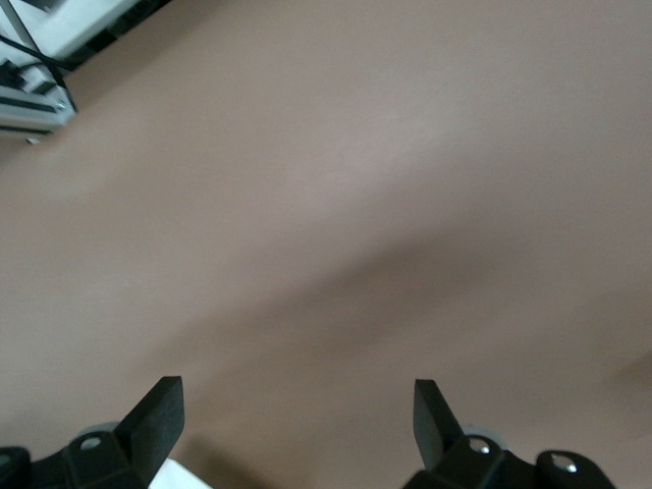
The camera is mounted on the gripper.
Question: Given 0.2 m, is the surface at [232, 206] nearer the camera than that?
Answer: No.

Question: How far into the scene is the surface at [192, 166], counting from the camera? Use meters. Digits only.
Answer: 0.458

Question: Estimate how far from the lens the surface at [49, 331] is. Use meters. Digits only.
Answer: 0.531

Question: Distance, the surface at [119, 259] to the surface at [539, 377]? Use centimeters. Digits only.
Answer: 52.3

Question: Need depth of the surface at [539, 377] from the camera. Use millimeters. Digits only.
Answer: 444

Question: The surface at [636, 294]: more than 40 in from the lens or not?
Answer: No.

